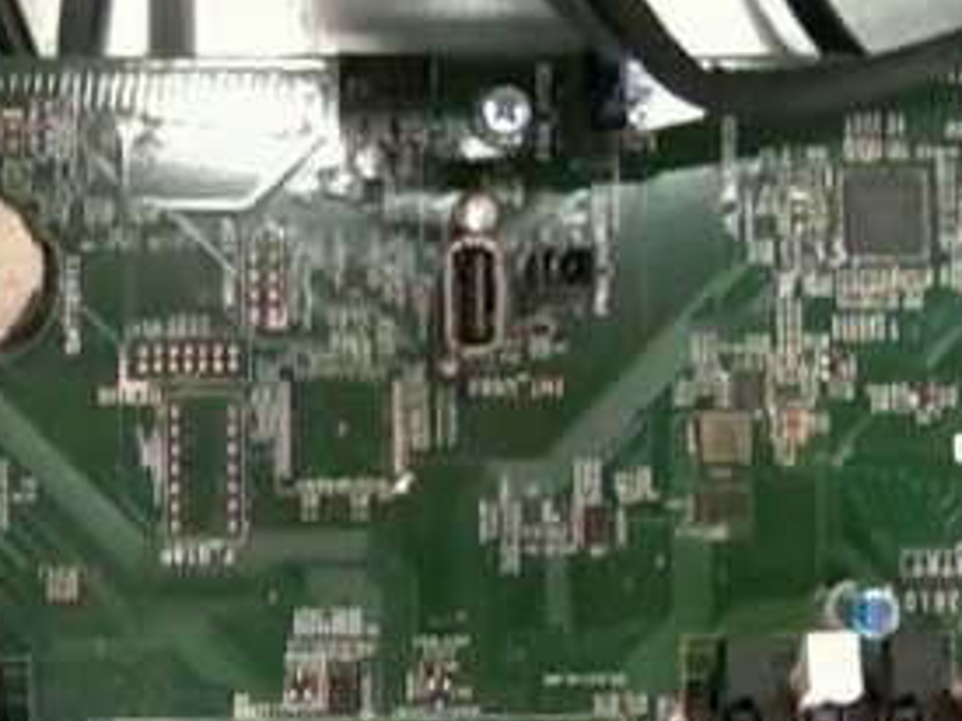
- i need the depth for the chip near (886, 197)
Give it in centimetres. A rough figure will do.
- The chip near (886, 197) has a depth from the camera of 19 cm.
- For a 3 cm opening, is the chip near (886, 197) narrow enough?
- yes
